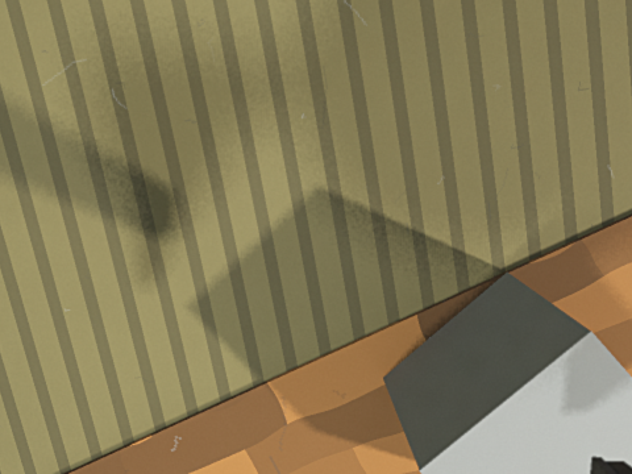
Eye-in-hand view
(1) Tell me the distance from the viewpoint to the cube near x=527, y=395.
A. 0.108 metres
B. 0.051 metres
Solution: A
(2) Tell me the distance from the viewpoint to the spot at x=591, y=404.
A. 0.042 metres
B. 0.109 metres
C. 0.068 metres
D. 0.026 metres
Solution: B
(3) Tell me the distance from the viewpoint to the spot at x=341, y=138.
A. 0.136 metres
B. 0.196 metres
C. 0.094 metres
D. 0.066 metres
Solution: A
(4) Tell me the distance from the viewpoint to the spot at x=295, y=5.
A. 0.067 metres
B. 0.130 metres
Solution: B
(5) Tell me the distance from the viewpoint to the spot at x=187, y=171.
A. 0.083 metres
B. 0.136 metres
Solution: B
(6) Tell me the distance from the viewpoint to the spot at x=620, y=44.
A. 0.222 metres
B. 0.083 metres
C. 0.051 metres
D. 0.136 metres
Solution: D
